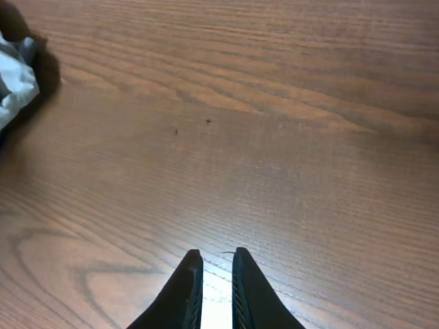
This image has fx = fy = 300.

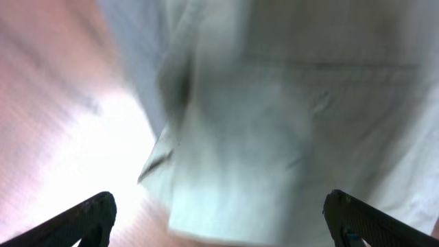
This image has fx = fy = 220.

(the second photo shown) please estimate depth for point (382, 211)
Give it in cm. 18.5 centimeters
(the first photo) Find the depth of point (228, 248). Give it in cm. 28.5 centimeters
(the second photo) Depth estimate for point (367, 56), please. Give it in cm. 14.8 centimeters
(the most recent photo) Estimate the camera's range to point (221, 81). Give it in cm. 13.4 centimeters
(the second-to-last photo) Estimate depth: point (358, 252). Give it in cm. 25.1 centimeters
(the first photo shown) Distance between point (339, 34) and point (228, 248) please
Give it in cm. 23.4 centimeters
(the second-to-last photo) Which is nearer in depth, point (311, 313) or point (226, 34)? point (311, 313)
